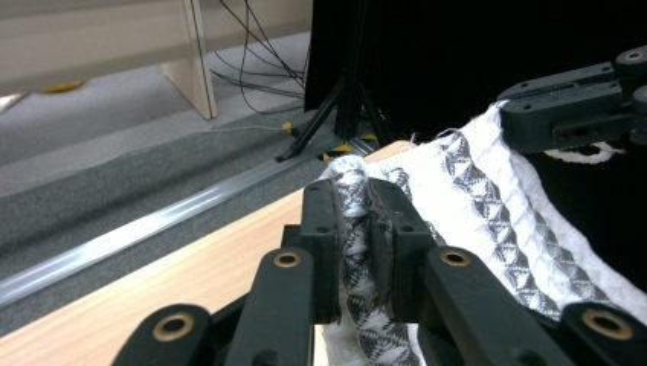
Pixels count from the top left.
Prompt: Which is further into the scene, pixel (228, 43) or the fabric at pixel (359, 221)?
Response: Pixel (228, 43)

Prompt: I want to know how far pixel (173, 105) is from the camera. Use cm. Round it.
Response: 169 cm

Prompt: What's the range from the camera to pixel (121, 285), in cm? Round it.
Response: 34 cm

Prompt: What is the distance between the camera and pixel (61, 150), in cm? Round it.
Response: 139 cm

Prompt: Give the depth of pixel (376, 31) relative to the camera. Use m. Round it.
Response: 1.24 m

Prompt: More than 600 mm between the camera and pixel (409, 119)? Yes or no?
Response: Yes

